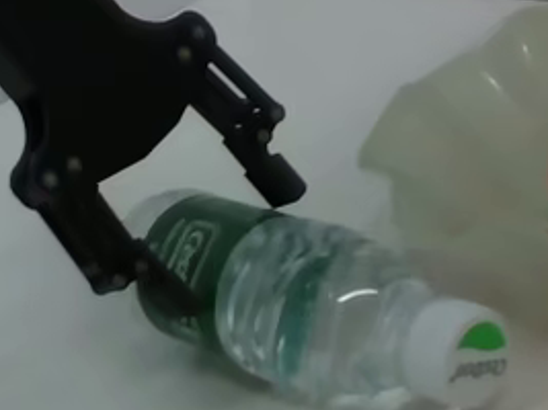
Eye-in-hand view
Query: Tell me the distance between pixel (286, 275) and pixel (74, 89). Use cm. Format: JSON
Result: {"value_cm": 9.5}
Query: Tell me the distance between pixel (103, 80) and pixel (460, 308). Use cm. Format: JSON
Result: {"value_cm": 13.6}
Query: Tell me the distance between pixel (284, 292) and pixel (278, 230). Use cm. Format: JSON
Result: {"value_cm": 2.7}
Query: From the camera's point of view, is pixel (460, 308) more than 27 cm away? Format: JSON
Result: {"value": true}
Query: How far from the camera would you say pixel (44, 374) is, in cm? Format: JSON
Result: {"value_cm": 53.3}
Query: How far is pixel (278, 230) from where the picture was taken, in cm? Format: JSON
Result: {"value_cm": 44.1}
